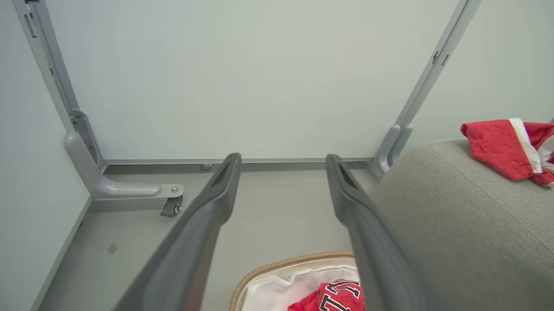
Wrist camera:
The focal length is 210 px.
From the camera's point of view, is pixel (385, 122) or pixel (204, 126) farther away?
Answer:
Pixel (385, 122).
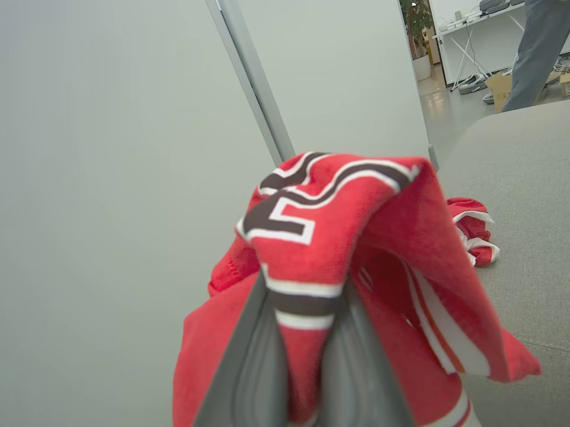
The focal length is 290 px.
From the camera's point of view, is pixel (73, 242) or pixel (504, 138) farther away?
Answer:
Pixel (504, 138).
